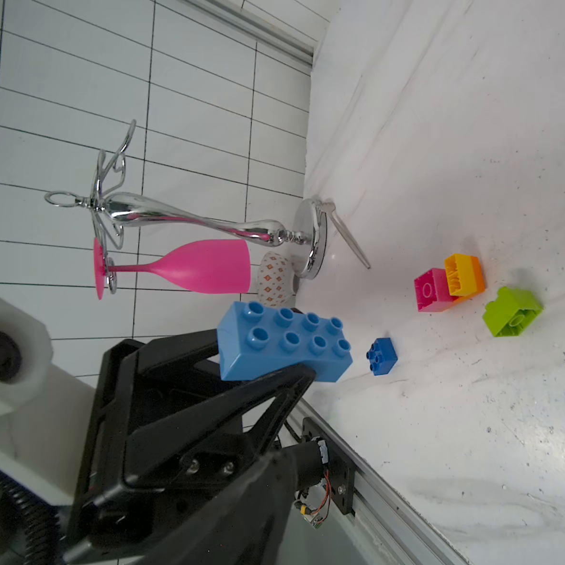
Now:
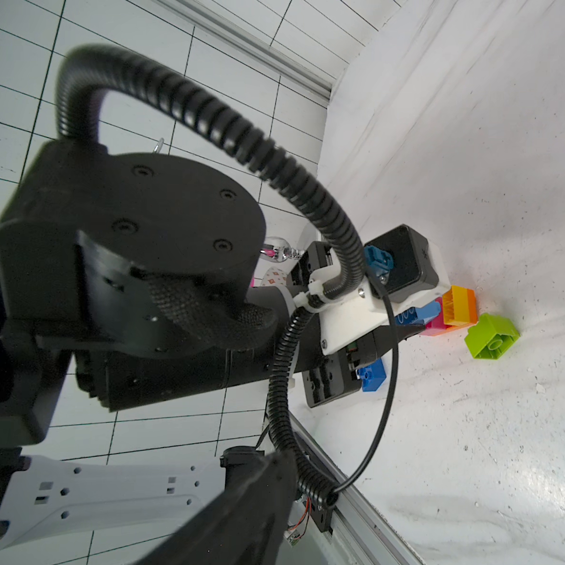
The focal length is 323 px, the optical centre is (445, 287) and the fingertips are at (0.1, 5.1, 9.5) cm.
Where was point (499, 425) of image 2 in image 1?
[524, 405]
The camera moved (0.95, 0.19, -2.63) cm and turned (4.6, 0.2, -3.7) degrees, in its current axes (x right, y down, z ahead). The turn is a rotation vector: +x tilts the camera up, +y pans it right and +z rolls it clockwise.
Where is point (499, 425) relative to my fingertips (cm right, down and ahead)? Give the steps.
In image 1: (524, 405)
Lens distortion: small
With the camera's turn undone = (524, 405) rotated by (-4.6, -0.2, 3.7) degrees = (517, 440)
Shift in x = 517 - 499 = 18 px
Pixels from centre = 517 - 445 = 72 px
Depth = (focal length × move right - pixels from centre × move ahead) / shift = (323 × 0.95 - 72 × (-2.63)) / 18 = (306.85 - (-189.36)) / 18 = 496.21 / 18 = 27.6 cm
Right of the camera ≈ 4.6 cm
Down from the camera ≈ 11.0 cm
From the fingertips = (right, down, depth) - fingertips = (4.6, 11.0, 27.6) - (0.1, 5.1, 9.5) = (4.5, 5.9, 18.1) cm
Would closing now pinch that exact spot? no
